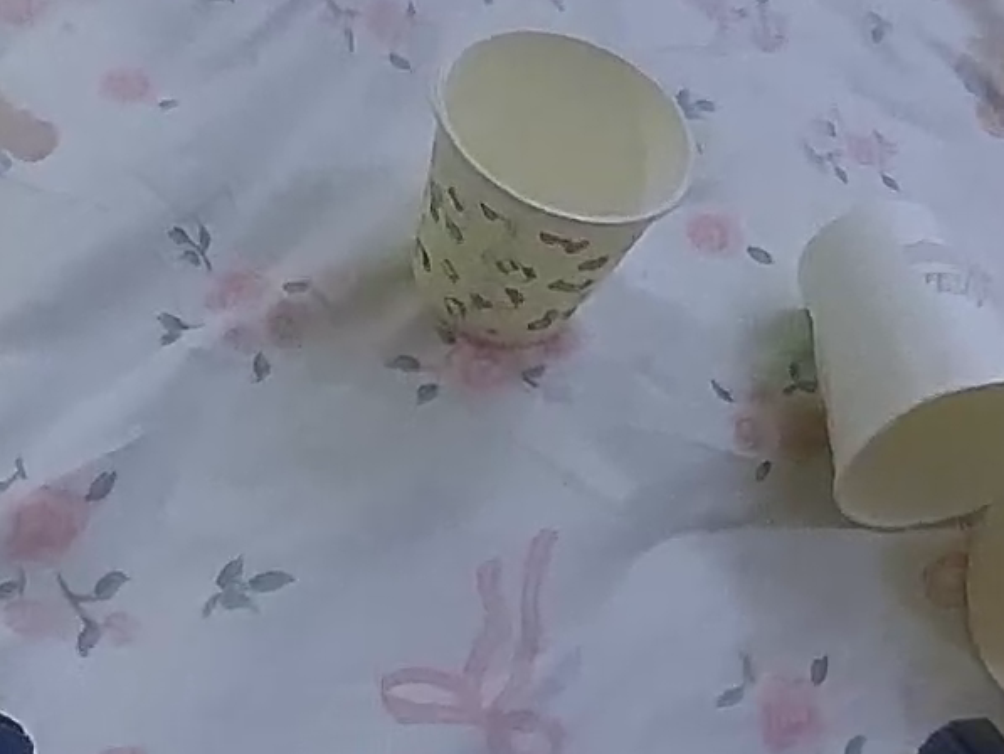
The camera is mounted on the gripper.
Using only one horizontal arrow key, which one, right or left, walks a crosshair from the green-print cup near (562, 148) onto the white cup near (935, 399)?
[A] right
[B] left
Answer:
A
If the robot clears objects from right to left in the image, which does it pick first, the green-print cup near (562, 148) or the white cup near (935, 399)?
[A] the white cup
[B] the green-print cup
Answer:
A
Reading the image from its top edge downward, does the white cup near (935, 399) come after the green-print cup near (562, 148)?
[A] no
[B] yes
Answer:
B
